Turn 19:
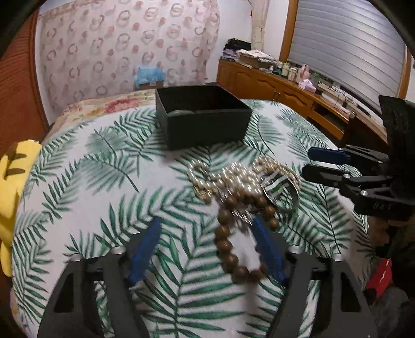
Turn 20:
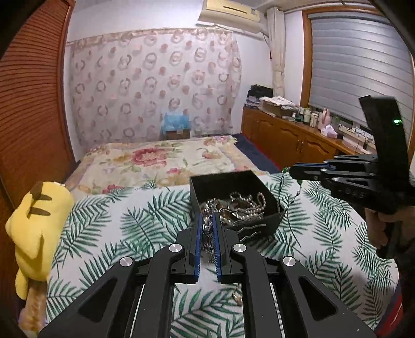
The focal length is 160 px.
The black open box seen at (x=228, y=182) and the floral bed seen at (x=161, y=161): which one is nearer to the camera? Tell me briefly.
Pretty sure it's the black open box.
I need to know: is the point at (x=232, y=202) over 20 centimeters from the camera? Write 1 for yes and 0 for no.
1
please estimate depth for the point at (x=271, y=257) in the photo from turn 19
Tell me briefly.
Approximately 7.3 centimeters.
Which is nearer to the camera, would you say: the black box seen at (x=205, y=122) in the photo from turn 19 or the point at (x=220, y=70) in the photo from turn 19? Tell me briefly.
The black box seen at (x=205, y=122) in the photo from turn 19 sits closer.
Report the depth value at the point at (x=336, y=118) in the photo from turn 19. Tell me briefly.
The point at (x=336, y=118) in the photo from turn 19 sits about 94.5 centimeters away.
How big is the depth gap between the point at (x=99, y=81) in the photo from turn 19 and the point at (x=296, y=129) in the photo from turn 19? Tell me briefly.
That's about 100.4 centimeters.
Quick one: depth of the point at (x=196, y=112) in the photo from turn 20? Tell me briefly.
I'd estimate 201.1 centimeters.
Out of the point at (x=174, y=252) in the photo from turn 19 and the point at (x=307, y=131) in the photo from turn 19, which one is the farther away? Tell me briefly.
It's the point at (x=307, y=131) in the photo from turn 19.
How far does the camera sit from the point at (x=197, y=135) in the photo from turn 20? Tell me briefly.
That's 216.8 centimeters.
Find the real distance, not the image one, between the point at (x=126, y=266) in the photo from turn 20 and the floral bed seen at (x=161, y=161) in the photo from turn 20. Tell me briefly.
Estimated: 105.1 centimeters.
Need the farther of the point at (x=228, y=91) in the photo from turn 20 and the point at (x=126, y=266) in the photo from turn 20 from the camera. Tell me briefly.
the point at (x=228, y=91) in the photo from turn 20
